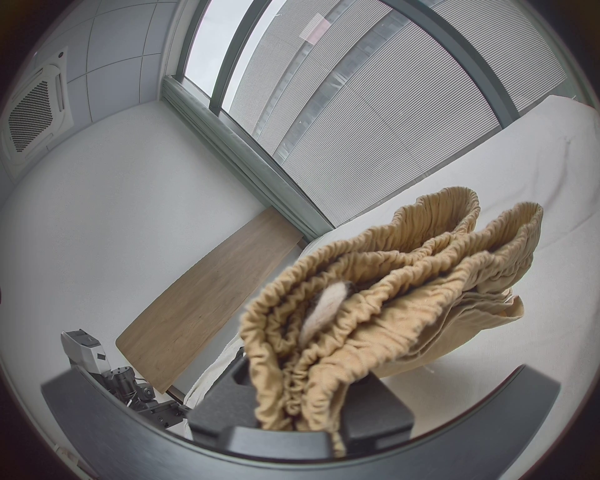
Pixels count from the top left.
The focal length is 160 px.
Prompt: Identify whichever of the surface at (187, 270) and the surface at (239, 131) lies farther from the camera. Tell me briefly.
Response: The surface at (239, 131) is further.

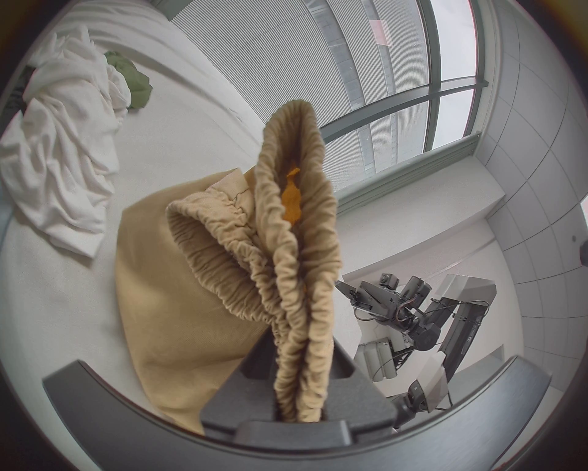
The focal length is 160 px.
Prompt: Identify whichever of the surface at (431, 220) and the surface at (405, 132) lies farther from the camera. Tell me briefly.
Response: The surface at (431, 220) is further.

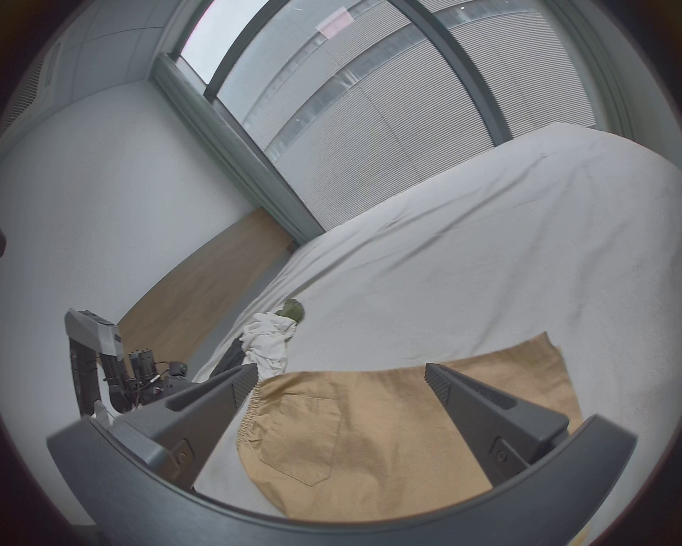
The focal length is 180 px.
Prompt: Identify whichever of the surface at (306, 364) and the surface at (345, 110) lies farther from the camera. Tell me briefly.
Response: The surface at (345, 110) is further.

